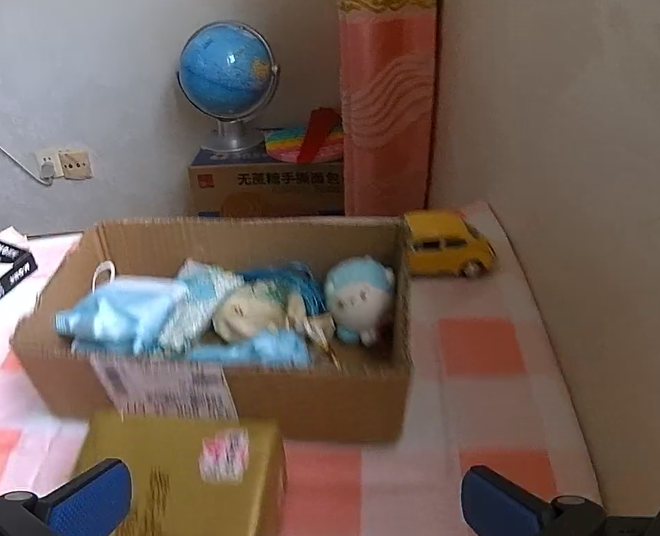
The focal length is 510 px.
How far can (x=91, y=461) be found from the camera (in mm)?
204

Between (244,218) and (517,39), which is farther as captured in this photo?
(244,218)

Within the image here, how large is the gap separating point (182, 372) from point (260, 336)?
1.76 inches

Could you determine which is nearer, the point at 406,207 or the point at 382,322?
the point at 382,322

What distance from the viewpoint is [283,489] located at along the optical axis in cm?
24.3

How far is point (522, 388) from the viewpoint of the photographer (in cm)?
30.9

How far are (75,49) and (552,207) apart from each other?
1191mm

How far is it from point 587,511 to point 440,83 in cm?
78.3

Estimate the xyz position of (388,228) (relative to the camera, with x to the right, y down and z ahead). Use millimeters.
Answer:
(39, -27, 344)

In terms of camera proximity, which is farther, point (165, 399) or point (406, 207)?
point (406, 207)

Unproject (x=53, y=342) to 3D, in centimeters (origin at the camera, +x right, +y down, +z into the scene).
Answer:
(-17.6, 4.3, 29.3)

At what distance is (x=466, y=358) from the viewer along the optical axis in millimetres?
333

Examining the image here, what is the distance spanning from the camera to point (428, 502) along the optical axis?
0.813ft

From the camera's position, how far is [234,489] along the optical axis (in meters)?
0.194

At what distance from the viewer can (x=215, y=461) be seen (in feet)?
0.674

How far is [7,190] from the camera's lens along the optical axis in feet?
4.292

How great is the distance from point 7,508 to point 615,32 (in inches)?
13.11

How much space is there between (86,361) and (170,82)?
1.074 metres

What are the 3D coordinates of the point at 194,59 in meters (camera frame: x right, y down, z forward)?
(-0.263, -0.427, 0.954)

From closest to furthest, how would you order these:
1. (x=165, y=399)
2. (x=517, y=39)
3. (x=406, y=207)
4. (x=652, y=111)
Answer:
(x=652, y=111)
(x=165, y=399)
(x=517, y=39)
(x=406, y=207)

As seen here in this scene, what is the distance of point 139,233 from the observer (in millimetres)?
362

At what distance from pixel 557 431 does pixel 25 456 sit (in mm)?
335

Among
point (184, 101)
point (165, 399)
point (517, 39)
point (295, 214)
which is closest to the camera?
point (165, 399)
